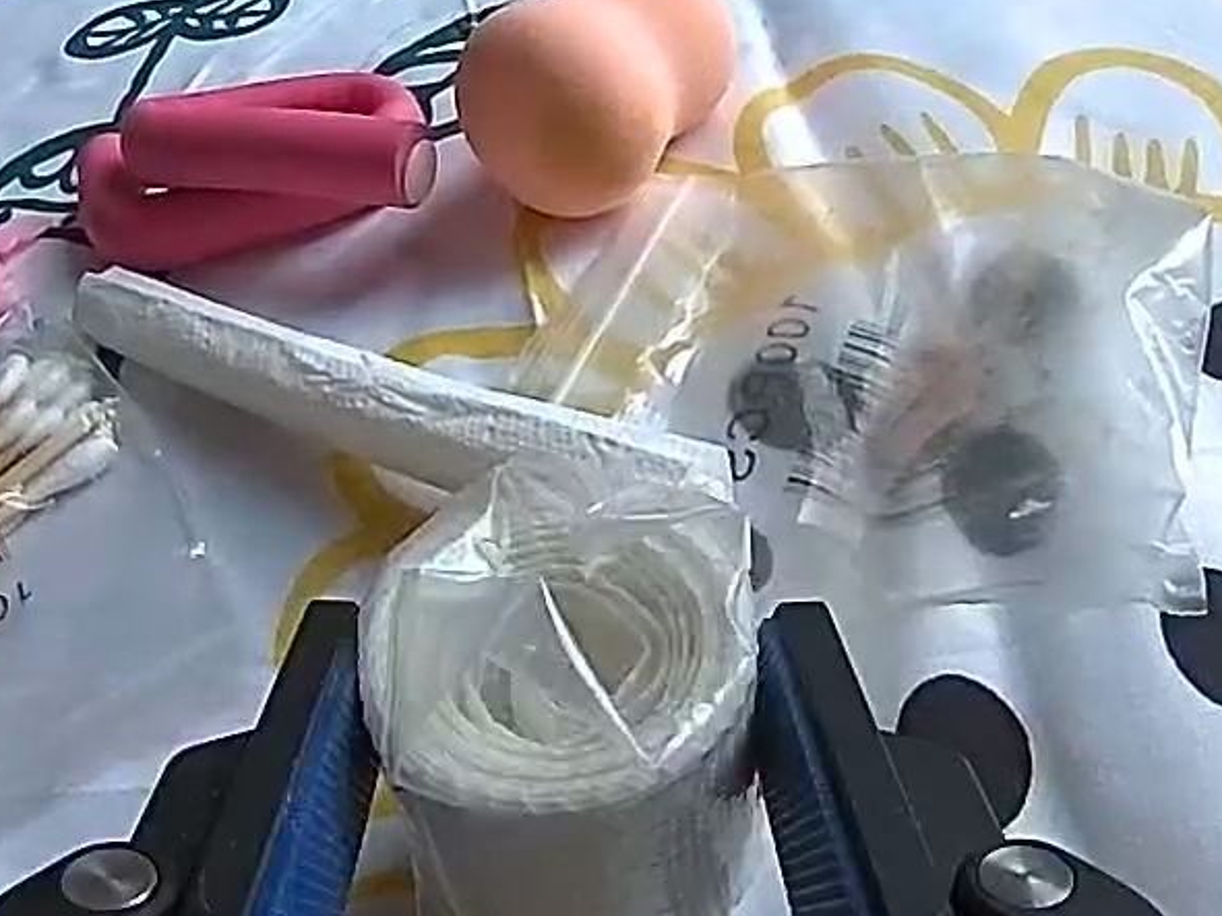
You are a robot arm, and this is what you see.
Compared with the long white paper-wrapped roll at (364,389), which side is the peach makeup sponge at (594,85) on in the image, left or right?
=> Right.
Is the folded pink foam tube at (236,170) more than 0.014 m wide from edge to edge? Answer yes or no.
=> Yes.
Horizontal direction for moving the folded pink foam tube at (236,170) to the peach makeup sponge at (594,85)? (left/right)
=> Right.
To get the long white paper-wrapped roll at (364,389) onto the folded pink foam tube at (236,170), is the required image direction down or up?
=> Up.
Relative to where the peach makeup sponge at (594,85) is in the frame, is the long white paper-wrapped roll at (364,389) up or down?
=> Down.
